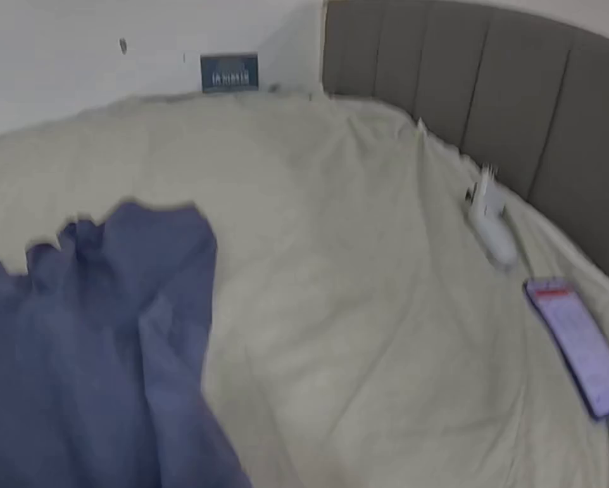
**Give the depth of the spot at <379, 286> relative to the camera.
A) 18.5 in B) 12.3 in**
B

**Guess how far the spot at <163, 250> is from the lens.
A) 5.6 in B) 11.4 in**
B

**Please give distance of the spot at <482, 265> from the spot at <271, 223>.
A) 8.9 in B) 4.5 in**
A

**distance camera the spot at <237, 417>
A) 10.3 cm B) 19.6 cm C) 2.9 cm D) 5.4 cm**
B

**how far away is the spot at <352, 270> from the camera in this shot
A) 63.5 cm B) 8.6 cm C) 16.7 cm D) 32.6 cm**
D

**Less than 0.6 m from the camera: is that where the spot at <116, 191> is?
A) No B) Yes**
B

